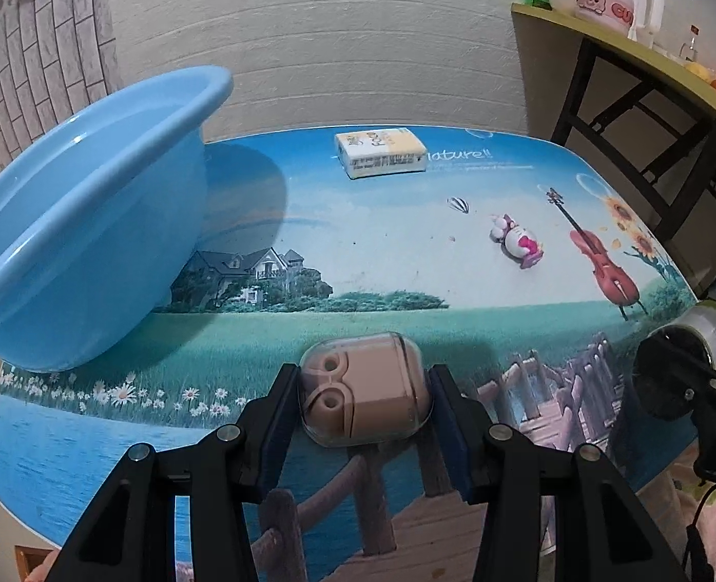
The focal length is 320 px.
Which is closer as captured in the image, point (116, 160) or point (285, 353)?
point (116, 160)

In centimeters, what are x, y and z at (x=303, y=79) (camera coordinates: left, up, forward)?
(12.5, 47.1, 58.2)

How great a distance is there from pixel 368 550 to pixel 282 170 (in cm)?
25.4

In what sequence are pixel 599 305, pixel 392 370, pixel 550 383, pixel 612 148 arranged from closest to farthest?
pixel 392 370
pixel 550 383
pixel 599 305
pixel 612 148

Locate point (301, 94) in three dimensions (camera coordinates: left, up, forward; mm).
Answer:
(131, 448, 611)

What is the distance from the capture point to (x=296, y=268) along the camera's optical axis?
0.171m

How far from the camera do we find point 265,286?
0.163 metres

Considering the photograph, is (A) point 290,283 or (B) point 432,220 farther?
(B) point 432,220

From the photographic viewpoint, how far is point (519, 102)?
639 millimetres

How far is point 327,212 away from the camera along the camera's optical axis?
20.2 centimetres

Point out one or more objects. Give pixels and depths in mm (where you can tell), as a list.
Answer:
- clear cover (363, 390)
- yellow-white box (381, 152): 217 mm
- picture-printed table (366, 262): 175 mm
- light blue basin (73, 220)

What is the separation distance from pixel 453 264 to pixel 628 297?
0.453 ft

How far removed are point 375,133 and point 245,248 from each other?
0.142 meters

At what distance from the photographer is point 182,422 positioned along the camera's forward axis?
0.115 meters

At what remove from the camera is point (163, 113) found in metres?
0.184

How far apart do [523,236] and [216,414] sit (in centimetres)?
18.4

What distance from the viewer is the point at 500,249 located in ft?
0.606

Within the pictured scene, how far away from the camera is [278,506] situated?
9.7 cm
